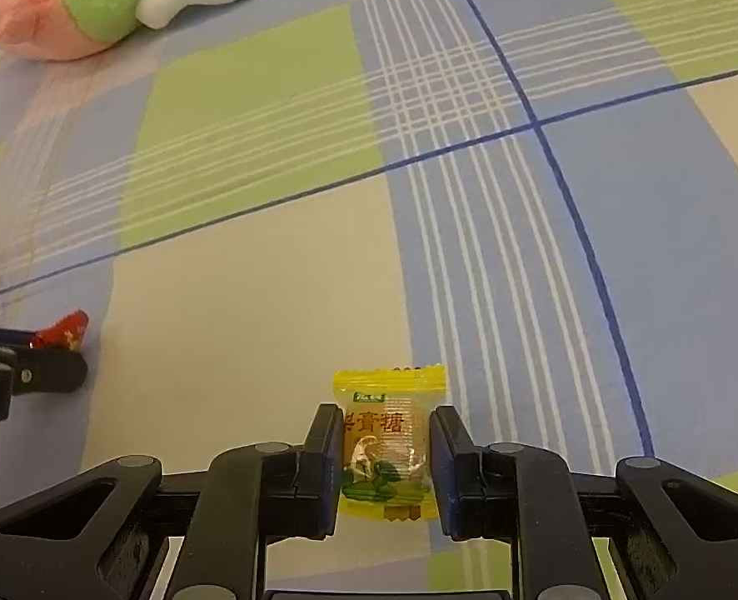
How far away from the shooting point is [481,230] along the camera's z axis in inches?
9.82

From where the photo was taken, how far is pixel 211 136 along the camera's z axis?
0.35 m

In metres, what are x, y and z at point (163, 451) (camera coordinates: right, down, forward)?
(-0.083, 0.061, 0.237)

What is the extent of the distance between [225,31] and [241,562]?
0.43 meters

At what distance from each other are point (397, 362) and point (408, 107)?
14.5 centimetres

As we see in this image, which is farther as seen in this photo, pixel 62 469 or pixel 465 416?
pixel 62 469

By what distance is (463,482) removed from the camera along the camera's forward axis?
0.321 feet

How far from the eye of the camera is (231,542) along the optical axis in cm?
7.0

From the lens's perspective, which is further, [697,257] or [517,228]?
[517,228]

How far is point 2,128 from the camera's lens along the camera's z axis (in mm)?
466

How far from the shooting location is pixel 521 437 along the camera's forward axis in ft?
0.65

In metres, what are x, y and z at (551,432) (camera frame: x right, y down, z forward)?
(0.059, 0.044, 0.195)

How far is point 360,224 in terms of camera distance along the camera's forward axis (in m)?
0.27

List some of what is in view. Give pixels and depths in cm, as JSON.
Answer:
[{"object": "yellow wrapped candy", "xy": [388, 446], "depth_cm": 13.8}]

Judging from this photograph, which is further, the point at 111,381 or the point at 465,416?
the point at 111,381

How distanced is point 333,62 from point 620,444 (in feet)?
0.89

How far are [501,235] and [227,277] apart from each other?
123mm

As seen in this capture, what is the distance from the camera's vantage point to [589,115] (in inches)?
10.50
